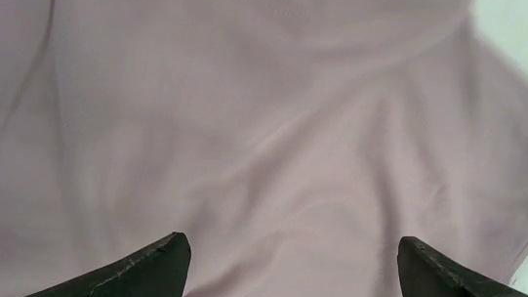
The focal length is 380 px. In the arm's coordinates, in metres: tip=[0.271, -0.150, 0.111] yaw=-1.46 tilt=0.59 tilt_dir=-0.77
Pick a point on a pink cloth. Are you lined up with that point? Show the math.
Pink cloth: pixel (294, 114)
Where the gripper would land: (217, 152)
Error right in the picture ≈ 0.050 m
Error up in the picture ≈ 0.017 m
Picture right, in the arm's axes = (cos(yaw), sin(yaw)) = (cos(-1.46), sin(-1.46)) = (0.111, -0.994)
Picture up, in the arm's axes = (-sin(yaw), cos(yaw)) = (0.994, 0.111)
Move = error right * picture right + error up * picture up = 0.050 * (0.111, -0.994) + 0.017 * (0.994, 0.111) = (0.022, -0.048) m
Target = tip + move = (0.271, -0.150) + (0.022, -0.048) = (0.293, -0.198) m
Length of the move = sqrt(0.022^2 + (-0.048)^2) = 0.053 m
Lined up (within 0.02 m)? 0.053 >= 0.02, so no
